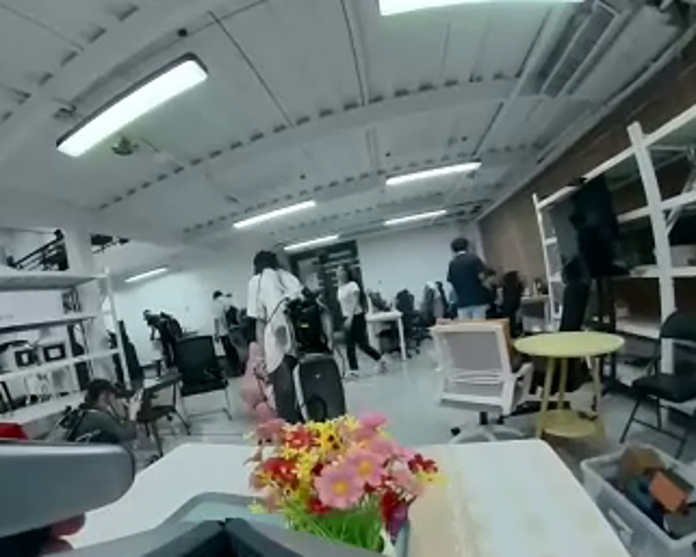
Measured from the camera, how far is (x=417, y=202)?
240.05 inches

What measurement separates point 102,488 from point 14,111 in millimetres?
2898

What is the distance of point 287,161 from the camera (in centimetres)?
412.7

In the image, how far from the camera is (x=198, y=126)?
2804mm

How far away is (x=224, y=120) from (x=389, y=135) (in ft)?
6.545

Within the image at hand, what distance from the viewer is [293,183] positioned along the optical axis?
4881 mm

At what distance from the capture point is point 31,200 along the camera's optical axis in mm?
2506

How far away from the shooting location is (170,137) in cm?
278.5

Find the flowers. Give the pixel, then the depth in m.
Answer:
(341, 471), 0.208 m

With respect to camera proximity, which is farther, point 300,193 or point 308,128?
point 300,193

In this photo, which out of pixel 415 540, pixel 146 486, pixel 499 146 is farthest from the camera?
pixel 499 146

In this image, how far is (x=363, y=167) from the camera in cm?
493.2

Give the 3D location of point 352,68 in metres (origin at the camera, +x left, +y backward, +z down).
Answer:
(-0.127, -2.684, -1.716)

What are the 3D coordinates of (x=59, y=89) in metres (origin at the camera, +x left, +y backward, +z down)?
(1.609, -1.474, -1.324)

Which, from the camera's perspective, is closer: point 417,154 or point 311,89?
point 311,89

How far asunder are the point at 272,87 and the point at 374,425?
2.997 metres

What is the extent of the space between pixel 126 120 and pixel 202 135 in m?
1.229

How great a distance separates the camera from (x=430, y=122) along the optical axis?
12.943 ft
